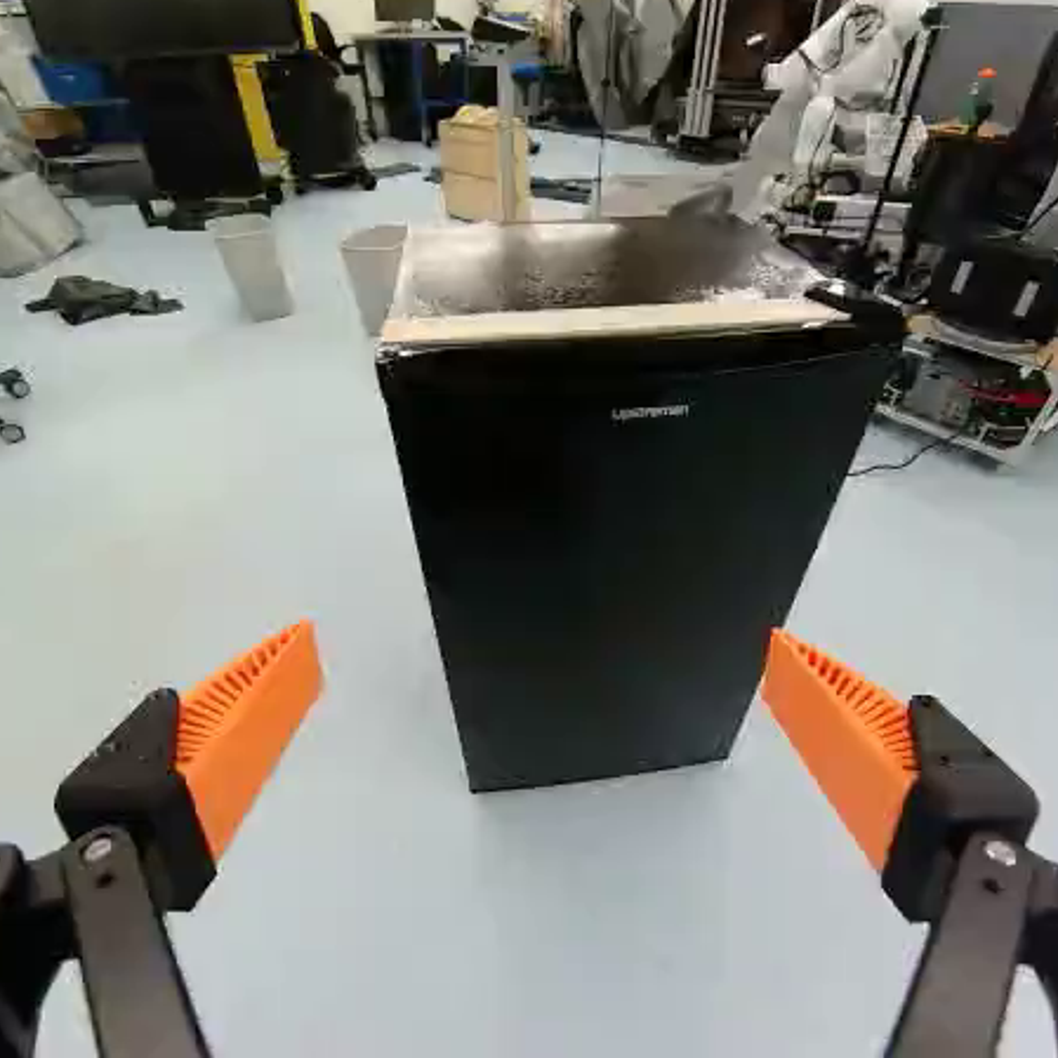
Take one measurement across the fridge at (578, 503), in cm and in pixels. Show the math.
Physical span ~ 45.6 cm
Edge pixels: (411, 512), (839, 490)
Apparent span = sqrt((839 - 411)**2 + (512 - 490)**2) = 429 px
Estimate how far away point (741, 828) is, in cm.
92.0
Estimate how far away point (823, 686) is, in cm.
14.9
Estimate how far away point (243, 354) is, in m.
2.293
